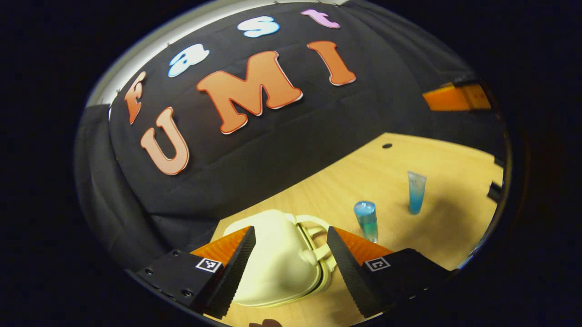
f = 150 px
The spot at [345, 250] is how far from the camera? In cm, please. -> Roughly 9cm from the viewpoint.
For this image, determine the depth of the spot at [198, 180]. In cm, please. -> The camera is 55cm from the spot at [198, 180].
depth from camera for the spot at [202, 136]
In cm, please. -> The depth is 48cm.
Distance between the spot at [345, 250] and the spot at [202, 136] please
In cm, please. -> Around 58cm, point to point.
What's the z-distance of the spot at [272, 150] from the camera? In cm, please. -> It's 57cm away.
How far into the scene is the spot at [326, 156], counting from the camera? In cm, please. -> I'd estimate 63cm.
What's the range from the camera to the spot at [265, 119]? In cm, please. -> Roughly 51cm.
